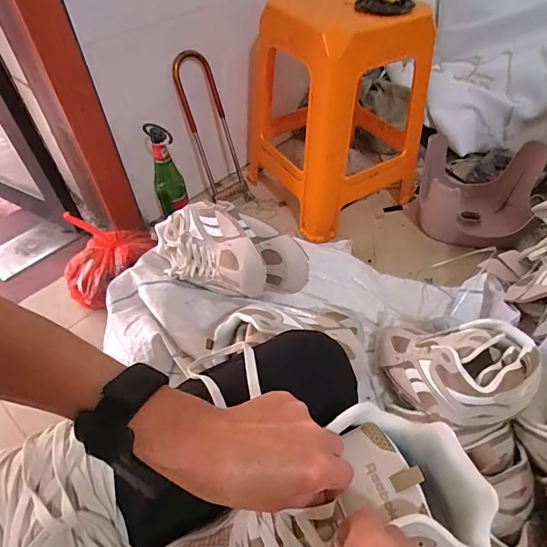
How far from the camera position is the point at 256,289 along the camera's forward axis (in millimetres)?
684

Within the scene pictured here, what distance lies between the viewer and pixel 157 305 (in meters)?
0.682

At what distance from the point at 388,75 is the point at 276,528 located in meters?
1.323

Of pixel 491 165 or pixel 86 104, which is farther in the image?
pixel 491 165

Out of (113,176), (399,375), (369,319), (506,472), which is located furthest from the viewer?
(113,176)

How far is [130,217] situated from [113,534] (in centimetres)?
88.7

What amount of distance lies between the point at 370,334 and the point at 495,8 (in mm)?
1059

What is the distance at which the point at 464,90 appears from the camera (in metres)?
1.175

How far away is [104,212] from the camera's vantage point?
1.046 metres

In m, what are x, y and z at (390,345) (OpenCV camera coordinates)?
(0.208, 0.129, 0.687)

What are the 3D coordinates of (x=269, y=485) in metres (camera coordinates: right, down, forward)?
(-0.002, 0.121, 0.221)

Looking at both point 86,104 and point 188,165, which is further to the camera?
point 188,165

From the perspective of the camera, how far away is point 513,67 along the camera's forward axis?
3.774 ft

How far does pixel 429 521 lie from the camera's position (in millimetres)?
253

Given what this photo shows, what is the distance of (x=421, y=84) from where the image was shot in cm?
89.1

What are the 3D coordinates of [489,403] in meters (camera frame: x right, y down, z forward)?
(0.283, 0.171, 0.502)

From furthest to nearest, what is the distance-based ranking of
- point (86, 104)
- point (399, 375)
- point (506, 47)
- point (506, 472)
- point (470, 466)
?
1. point (506, 47)
2. point (86, 104)
3. point (399, 375)
4. point (506, 472)
5. point (470, 466)

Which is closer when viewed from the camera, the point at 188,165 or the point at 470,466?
the point at 470,466

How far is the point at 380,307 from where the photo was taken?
78.5 centimetres

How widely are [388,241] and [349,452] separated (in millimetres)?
784

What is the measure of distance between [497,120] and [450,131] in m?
0.152

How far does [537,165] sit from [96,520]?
115.8cm

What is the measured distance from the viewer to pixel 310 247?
2.629 feet
